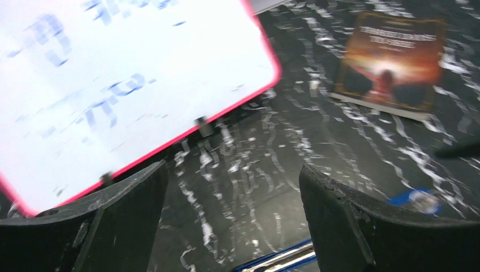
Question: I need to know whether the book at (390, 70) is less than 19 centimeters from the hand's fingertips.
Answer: no

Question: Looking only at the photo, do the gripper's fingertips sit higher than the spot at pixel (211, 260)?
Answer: yes

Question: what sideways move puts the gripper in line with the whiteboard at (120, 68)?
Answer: 6.1 inches left

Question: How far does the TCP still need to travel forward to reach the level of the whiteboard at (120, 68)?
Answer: 8.1 inches

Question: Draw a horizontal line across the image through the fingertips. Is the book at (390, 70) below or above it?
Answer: above

